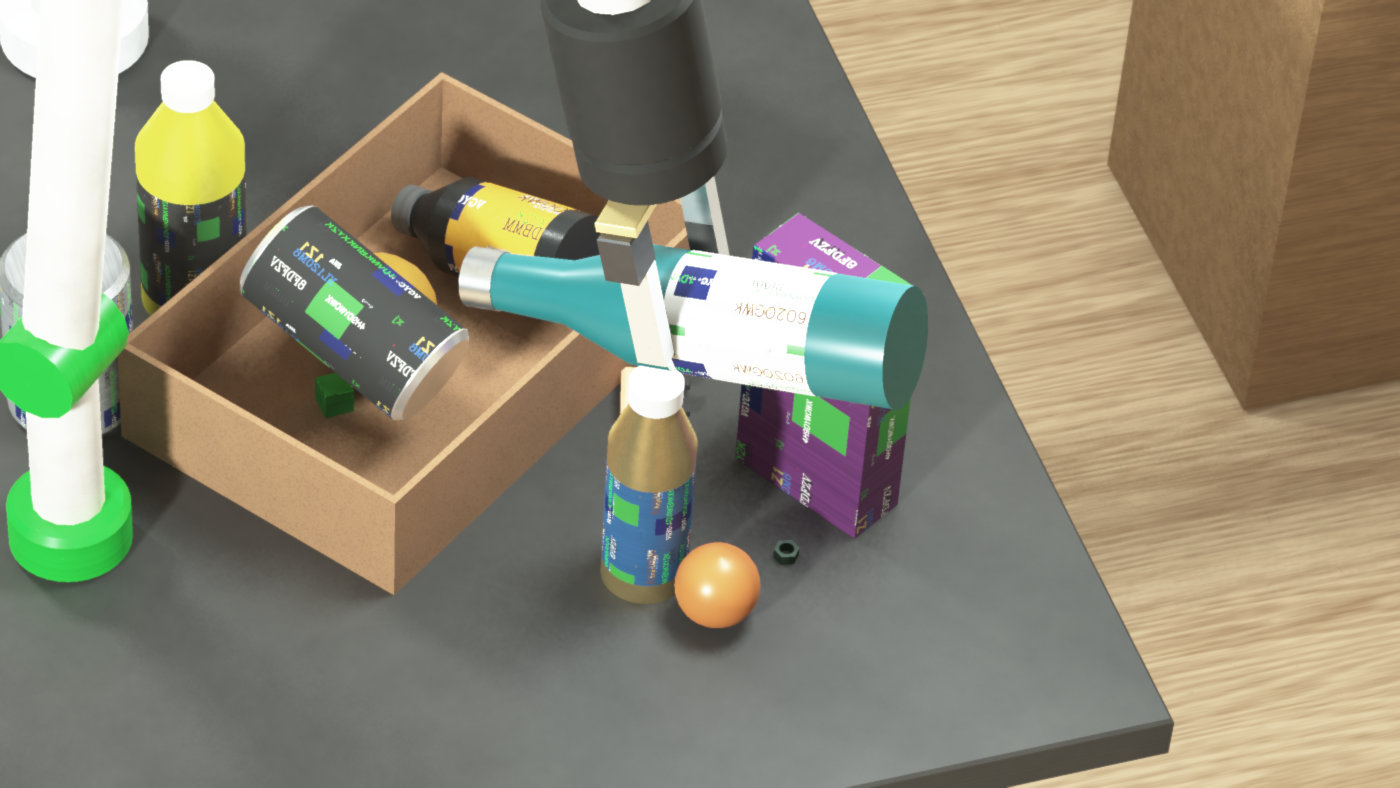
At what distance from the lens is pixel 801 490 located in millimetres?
2646

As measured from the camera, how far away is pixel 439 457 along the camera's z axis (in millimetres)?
2559

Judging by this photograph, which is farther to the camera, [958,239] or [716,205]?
[958,239]

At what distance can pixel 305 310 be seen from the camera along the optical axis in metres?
2.591

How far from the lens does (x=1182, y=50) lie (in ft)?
11.873

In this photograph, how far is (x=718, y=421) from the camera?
2696 mm

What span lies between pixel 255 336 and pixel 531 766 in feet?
1.195

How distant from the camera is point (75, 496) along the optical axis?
2.548 metres

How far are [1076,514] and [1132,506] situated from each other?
45 millimetres

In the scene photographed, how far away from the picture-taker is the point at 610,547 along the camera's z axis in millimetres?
2574

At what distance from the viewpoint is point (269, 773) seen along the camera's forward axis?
249.0 cm

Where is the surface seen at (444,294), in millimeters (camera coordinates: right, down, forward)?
(-153, -60, 2755)

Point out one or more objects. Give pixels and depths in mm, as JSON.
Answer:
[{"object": "bottle", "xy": [187, 184], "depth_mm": 2641}, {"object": "ball", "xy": [717, 585], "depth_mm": 2548}]

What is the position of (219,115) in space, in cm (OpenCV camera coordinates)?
(-27.6, -16.0, 264.4)

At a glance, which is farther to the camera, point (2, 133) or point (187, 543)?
point (2, 133)

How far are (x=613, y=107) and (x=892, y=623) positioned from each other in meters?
0.568

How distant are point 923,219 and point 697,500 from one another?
115.8cm
